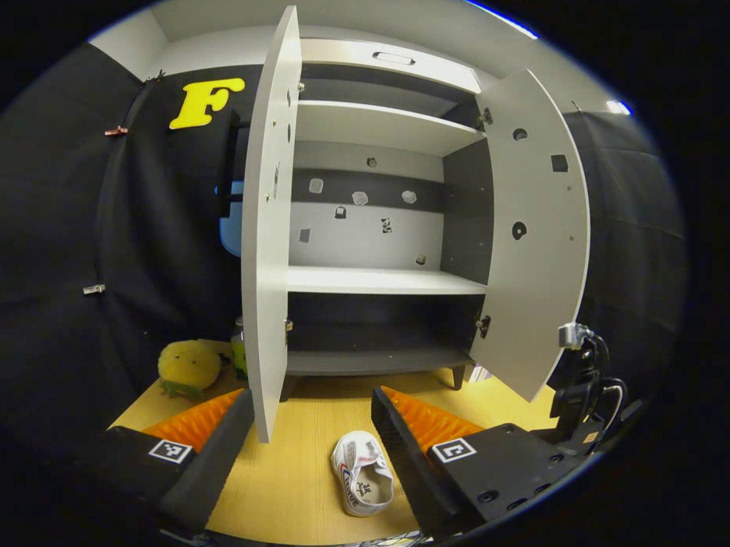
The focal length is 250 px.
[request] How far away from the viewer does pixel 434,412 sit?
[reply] It's roughly 0.114 m from the lens.
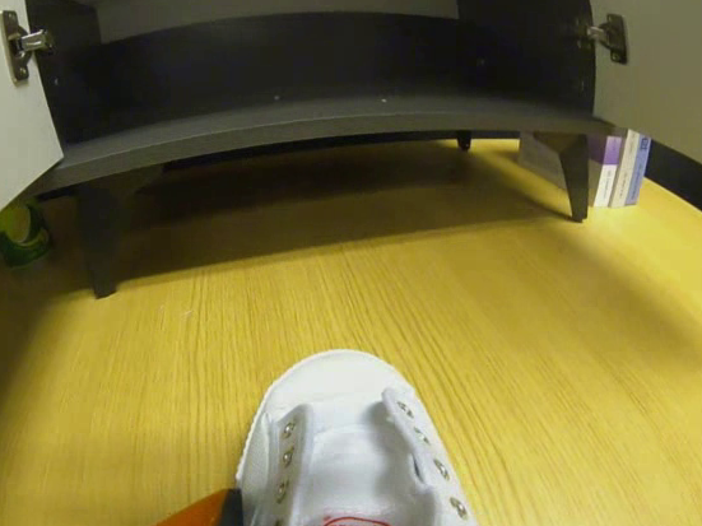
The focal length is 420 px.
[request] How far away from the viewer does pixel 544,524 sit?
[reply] It's roughly 0.136 m from the lens.
